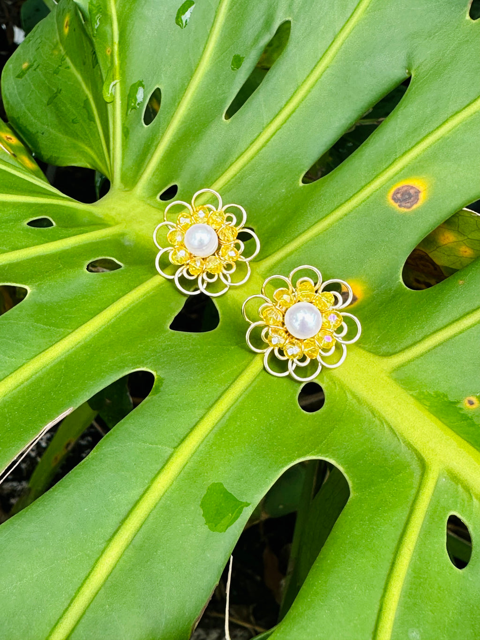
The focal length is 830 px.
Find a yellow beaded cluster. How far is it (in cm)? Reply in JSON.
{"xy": [278, 320], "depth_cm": 22.2}
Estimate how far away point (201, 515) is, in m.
0.20
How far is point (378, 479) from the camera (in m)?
0.21
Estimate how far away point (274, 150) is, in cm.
23.0
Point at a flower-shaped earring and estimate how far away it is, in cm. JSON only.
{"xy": [302, 324], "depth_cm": 21.9}
